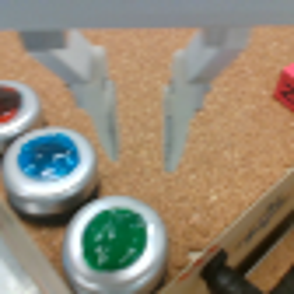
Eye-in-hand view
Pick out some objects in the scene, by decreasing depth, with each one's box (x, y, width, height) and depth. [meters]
1. black plastic part: [203, 252, 59, 42], 0.317 m
2. silver green round container: [0, 80, 42, 74], 0.303 m
3. silver green round container: [4, 126, 94, 91], 0.258 m
4. silver green round container: [63, 196, 105, 98], 0.224 m

